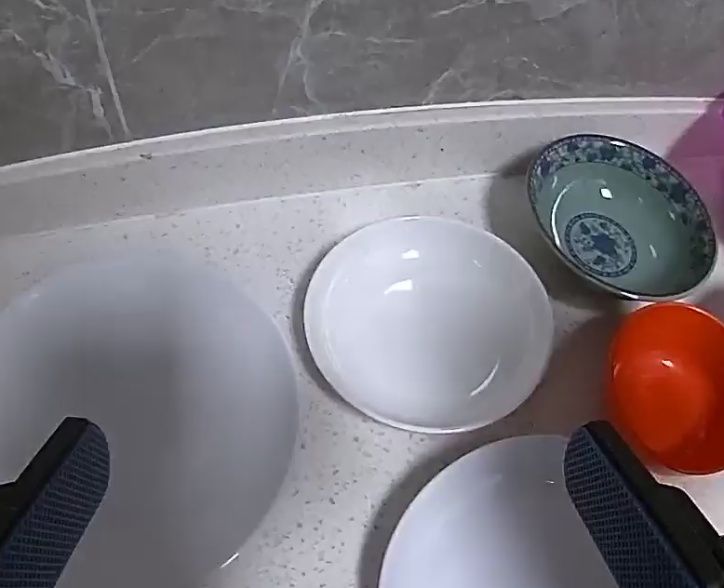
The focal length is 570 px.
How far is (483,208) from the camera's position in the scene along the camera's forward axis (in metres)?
0.405

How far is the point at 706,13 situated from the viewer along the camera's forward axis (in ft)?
1.129

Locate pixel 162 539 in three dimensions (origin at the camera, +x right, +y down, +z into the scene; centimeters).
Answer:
(-10.1, 12.6, 26.4)

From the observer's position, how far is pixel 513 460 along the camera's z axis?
0.298 metres

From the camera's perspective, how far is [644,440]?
309 millimetres

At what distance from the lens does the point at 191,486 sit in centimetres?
28.3

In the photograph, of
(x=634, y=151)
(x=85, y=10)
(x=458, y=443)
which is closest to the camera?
(x=85, y=10)

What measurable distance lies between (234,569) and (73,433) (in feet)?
0.663

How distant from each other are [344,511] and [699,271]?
280mm

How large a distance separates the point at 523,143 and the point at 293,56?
0.181m

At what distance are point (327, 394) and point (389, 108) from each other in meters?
0.186

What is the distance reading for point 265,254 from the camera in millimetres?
367

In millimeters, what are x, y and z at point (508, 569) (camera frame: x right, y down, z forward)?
(77, 143, 268)

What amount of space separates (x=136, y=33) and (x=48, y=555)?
273 millimetres

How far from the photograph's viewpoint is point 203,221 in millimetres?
370

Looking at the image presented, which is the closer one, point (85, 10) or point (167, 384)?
point (85, 10)

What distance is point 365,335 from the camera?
343 millimetres

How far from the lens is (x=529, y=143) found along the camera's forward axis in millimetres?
398

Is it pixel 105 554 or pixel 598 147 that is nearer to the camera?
pixel 105 554

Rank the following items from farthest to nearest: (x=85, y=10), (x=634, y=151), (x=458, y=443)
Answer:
(x=634, y=151) → (x=458, y=443) → (x=85, y=10)

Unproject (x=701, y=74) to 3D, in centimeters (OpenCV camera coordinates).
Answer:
(28.5, -18.1, 39.6)

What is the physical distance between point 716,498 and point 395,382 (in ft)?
0.711

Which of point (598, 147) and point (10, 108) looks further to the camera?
point (598, 147)
